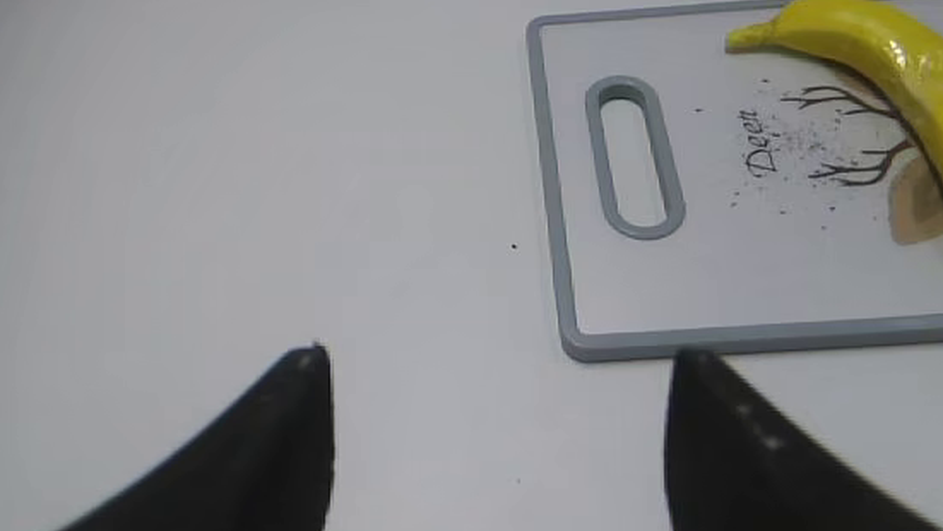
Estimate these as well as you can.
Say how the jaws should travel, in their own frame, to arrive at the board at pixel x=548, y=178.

Shift 29 mm to the right, 74 mm down and 305 mm forward.

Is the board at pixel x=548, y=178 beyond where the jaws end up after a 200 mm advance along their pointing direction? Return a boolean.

True

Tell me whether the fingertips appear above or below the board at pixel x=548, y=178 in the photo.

The fingertips appear below the board at pixel x=548, y=178 in the photo.

